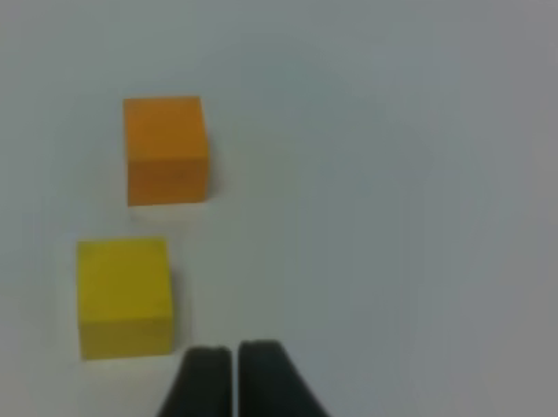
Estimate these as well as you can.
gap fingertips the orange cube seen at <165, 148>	11.6in
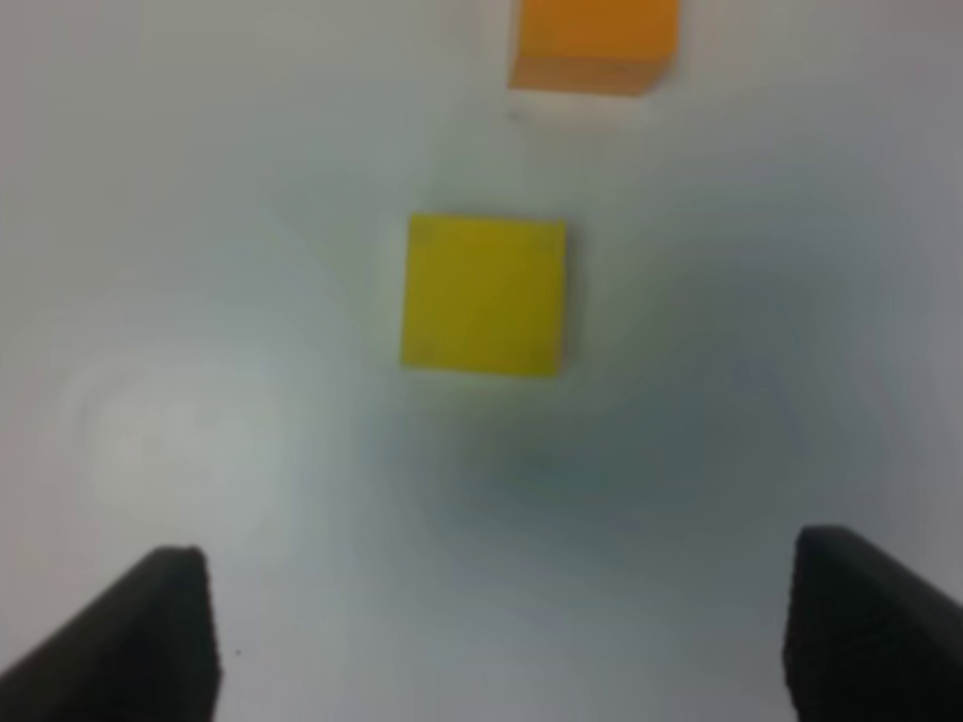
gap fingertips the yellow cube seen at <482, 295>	5.2in
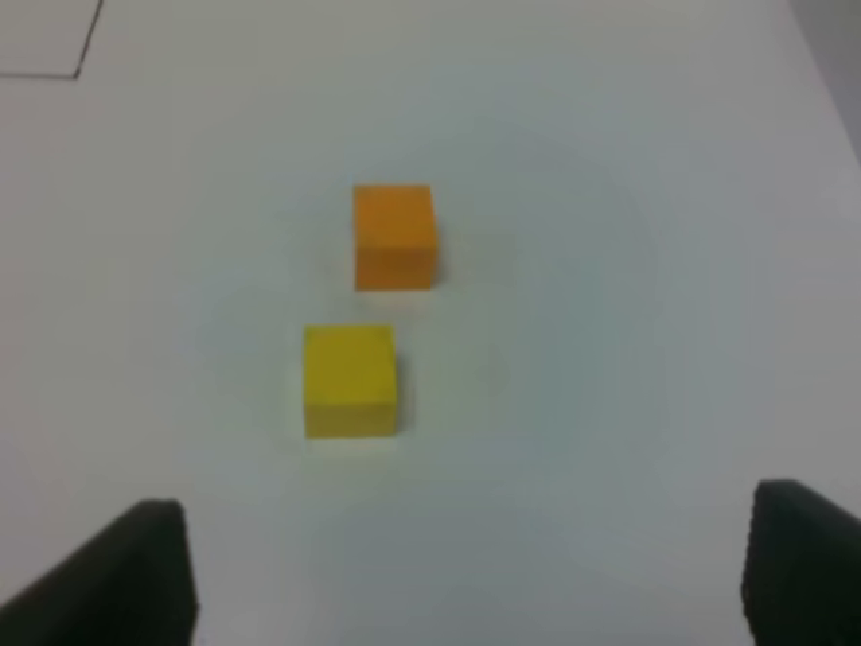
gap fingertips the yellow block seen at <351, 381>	9.4in
